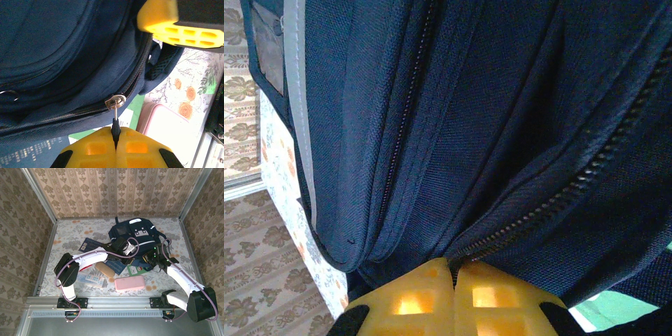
[request] checking depth order, the spot at (469, 155) or the zip teeth at pixel (553, 199) nearer the camera?
[reply] The zip teeth at pixel (553, 199).
[request] Which is closer to the camera if you compare the spot at (395, 288) and the spot at (305, 309)?
[reply] The spot at (395, 288).
[request] Compute the depth of the spot at (240, 85) in camera coordinates. [cm]
[reply] 55.1 centimetres.
[request] Seen from the camera, which is farther off, the spot at (528, 109) or the spot at (445, 201)?
[reply] The spot at (445, 201).
[request] Give me the range from the camera to the spot at (523, 213). [cm]
[reply] 6.7 centimetres.
